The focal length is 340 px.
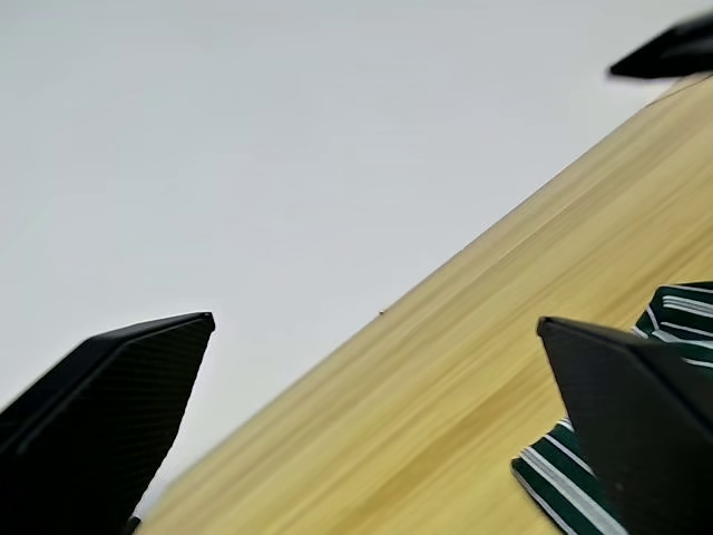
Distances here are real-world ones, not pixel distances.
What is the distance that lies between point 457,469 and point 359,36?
0.740 metres

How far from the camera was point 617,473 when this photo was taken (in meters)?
0.065

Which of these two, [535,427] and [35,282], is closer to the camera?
[535,427]

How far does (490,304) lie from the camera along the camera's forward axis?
19.46 inches

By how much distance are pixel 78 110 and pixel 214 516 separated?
0.745m

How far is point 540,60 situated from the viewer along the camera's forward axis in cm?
71.4

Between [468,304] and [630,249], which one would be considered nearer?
[630,249]

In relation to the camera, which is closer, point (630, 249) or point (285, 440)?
point (630, 249)

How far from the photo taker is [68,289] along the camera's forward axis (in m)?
0.656

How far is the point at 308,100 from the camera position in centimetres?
65.7

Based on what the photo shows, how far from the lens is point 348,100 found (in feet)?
2.189

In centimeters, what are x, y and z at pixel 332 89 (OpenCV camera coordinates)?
(-5.5, -39.0, 65.9)

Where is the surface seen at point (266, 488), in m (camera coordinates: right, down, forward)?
(-0.129, 0.272, 0.462)

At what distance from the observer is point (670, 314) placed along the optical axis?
11.17 inches

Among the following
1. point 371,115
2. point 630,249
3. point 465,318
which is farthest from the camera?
point 371,115

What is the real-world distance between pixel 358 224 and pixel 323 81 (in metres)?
0.279

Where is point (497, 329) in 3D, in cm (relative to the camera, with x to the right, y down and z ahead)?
(17.4, 5.1, 42.9)

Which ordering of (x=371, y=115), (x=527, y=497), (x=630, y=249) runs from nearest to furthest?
(x=527, y=497), (x=630, y=249), (x=371, y=115)

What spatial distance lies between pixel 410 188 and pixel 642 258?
1.445 feet

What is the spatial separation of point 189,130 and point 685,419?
0.772 meters

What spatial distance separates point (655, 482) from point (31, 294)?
2.976 feet

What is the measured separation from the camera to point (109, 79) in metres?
0.622

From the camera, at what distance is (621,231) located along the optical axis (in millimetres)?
440
